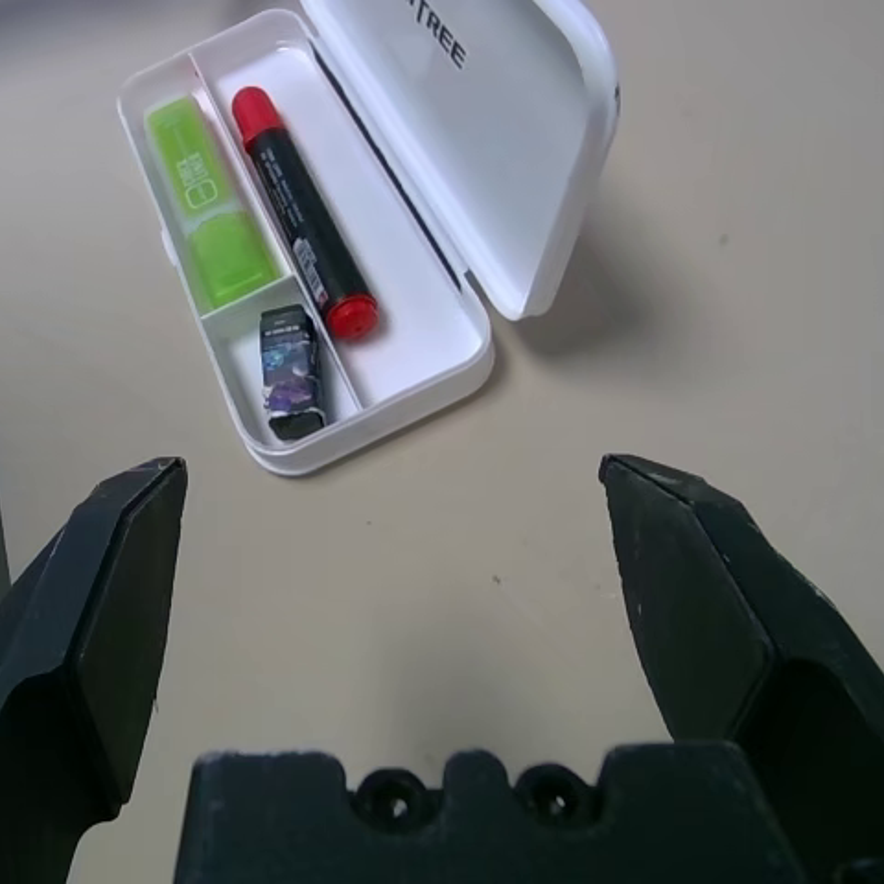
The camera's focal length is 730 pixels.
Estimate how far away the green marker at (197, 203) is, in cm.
27.2
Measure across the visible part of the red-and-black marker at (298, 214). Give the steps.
Actual size ~ 1.7 cm
Edge pixels: (280, 224), (322, 202)
Size in the image = sqrt((322 - 280)**2 + (224 - 202)**2) = 47 px
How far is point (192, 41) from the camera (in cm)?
33.1
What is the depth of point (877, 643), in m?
0.177
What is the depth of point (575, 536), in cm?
20.4
